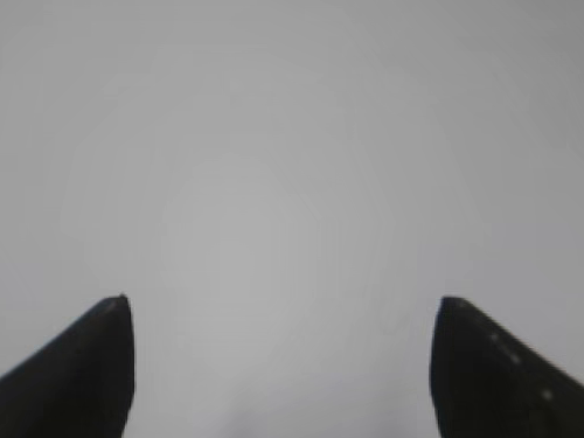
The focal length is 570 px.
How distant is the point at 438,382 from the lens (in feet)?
0.390

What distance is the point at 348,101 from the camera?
1.203 feet

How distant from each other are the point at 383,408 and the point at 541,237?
13.1 cm

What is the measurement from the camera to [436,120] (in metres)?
0.361

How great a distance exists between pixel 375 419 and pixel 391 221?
0.354 feet

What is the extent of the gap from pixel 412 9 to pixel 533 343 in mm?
228

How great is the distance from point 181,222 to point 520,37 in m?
0.253

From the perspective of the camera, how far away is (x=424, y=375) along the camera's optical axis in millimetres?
306

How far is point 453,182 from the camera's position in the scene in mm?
345

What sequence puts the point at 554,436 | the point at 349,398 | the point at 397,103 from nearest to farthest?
the point at 554,436 → the point at 349,398 → the point at 397,103

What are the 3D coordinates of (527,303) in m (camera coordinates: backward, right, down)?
(-0.320, 0.127, 0.045)

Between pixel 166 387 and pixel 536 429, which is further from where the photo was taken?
pixel 166 387

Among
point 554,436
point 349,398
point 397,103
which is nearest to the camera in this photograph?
point 554,436

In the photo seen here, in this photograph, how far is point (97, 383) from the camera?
9.8 cm

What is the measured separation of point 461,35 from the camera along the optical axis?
15.12 inches

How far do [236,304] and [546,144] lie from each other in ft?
0.686

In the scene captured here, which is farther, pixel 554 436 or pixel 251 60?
pixel 251 60

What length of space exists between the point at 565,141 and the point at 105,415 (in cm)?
33.0

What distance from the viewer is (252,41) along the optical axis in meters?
0.384

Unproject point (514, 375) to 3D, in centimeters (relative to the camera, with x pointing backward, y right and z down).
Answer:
(-9.0, 3.3, 2.3)

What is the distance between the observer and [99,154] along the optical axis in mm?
354

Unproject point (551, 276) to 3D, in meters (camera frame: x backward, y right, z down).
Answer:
(-0.325, 0.142, 0.031)
